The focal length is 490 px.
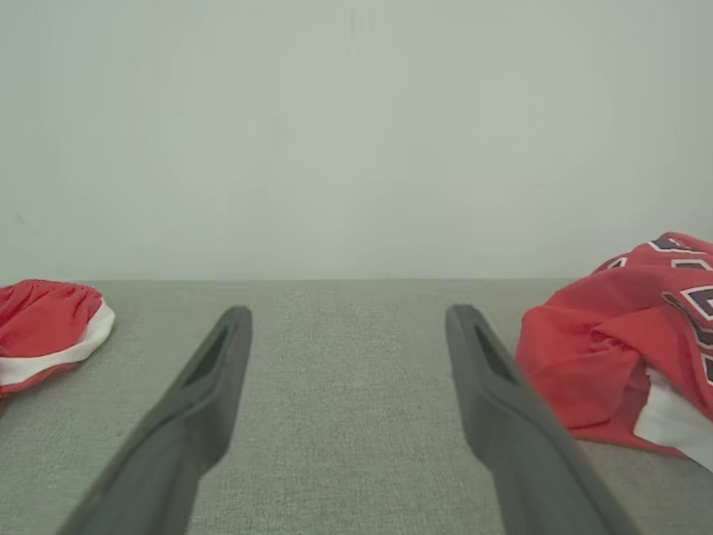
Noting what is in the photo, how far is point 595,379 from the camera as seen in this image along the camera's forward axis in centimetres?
26.8

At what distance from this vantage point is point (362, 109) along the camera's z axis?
1.916ft

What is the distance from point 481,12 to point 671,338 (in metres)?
0.439

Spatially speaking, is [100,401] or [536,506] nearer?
[536,506]

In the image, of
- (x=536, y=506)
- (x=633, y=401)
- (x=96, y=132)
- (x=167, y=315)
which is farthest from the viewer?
(x=96, y=132)

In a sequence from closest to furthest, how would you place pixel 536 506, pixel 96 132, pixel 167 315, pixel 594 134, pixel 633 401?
pixel 536 506 < pixel 633 401 < pixel 167 315 < pixel 96 132 < pixel 594 134

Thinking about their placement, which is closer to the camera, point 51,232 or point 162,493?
point 162,493

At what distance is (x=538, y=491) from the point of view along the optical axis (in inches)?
2.50

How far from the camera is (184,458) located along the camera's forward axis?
74 mm

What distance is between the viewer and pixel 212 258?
622mm

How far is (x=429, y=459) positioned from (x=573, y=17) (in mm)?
548

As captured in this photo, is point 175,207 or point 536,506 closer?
point 536,506

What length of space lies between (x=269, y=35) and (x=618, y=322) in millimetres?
464

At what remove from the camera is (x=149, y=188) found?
1.922ft

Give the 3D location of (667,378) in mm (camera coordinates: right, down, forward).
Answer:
(173, 61, 263)

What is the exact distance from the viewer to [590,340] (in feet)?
0.959

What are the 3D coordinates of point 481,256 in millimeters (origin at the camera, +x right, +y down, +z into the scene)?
(171, -14, 667)

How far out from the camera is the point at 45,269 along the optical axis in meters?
0.601

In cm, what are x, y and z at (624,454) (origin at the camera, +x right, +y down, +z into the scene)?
(15.2, 10.6, 26.4)

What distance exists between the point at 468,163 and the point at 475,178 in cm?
2.2

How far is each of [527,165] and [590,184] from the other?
9.5 cm

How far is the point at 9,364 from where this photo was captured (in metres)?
0.281

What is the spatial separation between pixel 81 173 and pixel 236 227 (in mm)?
192
